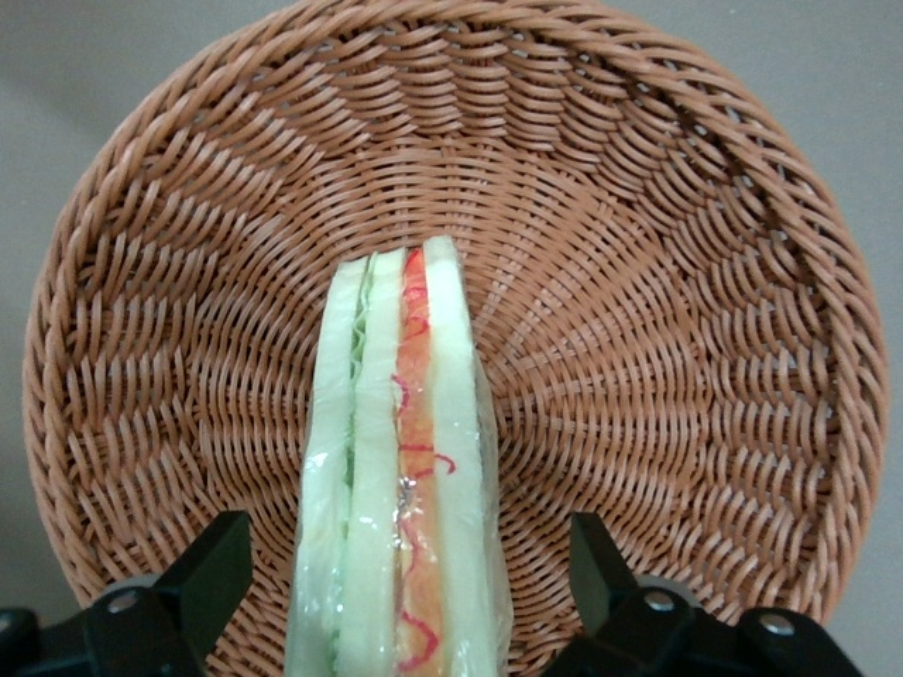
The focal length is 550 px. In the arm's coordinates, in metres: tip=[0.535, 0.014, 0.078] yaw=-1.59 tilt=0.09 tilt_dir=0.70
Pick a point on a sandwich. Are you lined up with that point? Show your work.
Sandwich: pixel (402, 494)
Spot straight below the gripper: (414, 520)
Offset right in the picture ≈ 0.000 m
Offset up in the picture ≈ 0.017 m
Picture right, in the arm's axes = (cos(yaw), sin(yaw)) = (cos(-1.59), sin(-1.59)) = (-0.019, -1.000)
Picture up, in the arm's axes = (-sin(yaw), cos(yaw)) = (1.000, -0.019)
Move = offset right × picture right + offset up × picture up = 0.000 × (-0.019, -1.000) + 0.017 × (1.000, -0.019) = (0.017, 0.000) m
Target = tip + move = (0.535, 0.014) + (0.017, 0.000) = (0.552, 0.014) m
Distance to move = √(0.017² + 0.000²) = 0.017 m
Lined up (within 0.02 m)? 0.017 < 0.02, so yes
